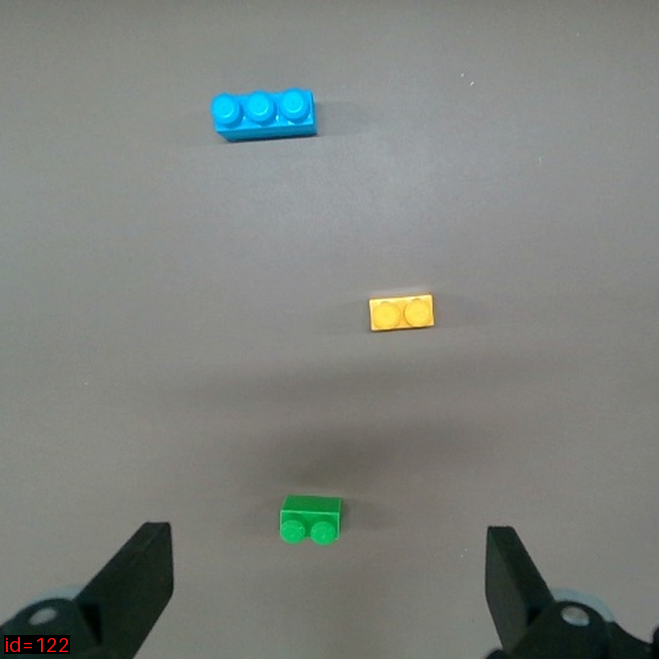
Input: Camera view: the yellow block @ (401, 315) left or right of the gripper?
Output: right
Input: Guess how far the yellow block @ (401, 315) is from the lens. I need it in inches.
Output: roughly 20.8 inches
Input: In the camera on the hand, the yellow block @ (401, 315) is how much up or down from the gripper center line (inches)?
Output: 2.0 inches up
